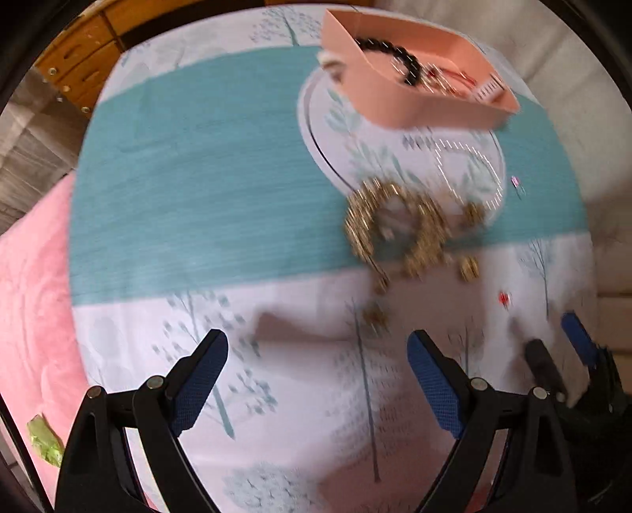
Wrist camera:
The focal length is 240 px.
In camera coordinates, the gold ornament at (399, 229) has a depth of 15.7 cm.
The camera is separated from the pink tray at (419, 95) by 12.0 cm.
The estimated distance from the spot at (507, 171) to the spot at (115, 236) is 35.9 cm.
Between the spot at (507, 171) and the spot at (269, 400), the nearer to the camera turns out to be the spot at (269, 400).
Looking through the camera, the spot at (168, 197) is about 14.7 cm away.
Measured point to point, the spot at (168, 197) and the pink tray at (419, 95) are 18.7 cm apart.
